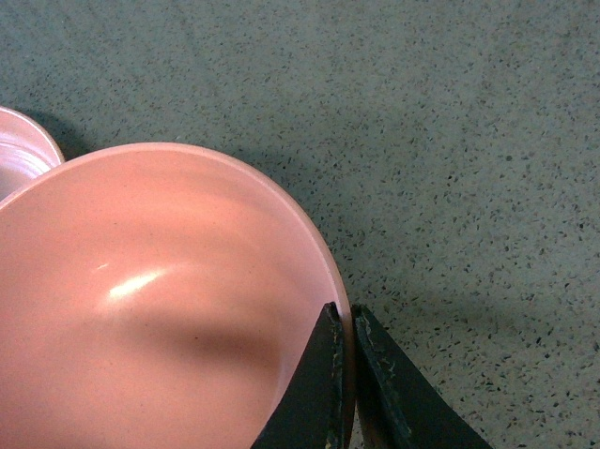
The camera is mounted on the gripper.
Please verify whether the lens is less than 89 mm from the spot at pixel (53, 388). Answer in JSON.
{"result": false}
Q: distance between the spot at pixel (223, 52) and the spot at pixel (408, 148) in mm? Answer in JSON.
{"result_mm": 146}
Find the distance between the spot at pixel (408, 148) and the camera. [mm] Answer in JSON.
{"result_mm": 204}
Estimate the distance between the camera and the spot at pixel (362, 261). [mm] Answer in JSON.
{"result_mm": 183}
